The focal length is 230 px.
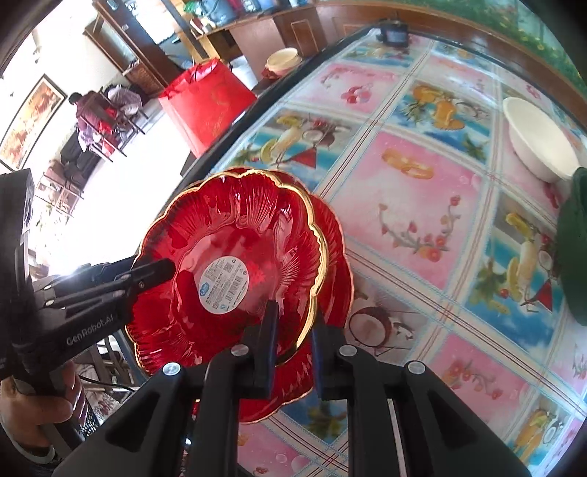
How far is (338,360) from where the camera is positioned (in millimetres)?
73

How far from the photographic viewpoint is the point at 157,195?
1.491 m

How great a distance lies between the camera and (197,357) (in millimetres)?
141

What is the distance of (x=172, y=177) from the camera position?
1496mm

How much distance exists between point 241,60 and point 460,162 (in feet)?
6.005

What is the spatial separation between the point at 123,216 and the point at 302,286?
6.920 feet

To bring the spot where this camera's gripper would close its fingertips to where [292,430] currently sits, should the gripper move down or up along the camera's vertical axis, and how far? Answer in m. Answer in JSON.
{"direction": "down", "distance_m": 0.106}

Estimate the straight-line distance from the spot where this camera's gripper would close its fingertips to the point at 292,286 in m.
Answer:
0.015

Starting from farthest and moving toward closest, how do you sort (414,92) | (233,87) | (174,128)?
1. (174,128)
2. (233,87)
3. (414,92)

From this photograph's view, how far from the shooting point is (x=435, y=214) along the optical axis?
0.528 feet

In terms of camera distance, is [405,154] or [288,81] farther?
[288,81]

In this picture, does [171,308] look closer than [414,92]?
Yes

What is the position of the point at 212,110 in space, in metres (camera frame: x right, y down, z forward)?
(-0.197, -0.344, 0.465)

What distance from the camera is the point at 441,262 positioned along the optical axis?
0.148 metres

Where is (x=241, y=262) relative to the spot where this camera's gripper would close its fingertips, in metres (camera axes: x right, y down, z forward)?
(-0.037, -0.026, 0.032)

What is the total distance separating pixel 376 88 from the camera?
0.231 meters

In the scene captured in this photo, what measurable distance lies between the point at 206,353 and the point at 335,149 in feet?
0.718

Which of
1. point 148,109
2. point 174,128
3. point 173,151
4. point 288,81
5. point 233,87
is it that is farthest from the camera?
point 148,109

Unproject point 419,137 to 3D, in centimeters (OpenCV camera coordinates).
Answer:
(13.4, -11.5, 18.8)

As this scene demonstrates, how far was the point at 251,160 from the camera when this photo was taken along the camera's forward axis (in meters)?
0.244

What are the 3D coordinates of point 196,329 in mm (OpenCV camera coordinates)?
(-71, 61, 151)

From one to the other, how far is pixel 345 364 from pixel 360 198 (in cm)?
15.0

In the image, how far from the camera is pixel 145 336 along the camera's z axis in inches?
5.46

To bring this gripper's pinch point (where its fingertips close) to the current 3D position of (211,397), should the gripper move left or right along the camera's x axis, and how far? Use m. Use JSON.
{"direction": "left", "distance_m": 0.024}

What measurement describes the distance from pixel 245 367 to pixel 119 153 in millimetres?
3492

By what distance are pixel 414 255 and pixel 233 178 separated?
15.2cm

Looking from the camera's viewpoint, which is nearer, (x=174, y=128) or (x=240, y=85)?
(x=240, y=85)
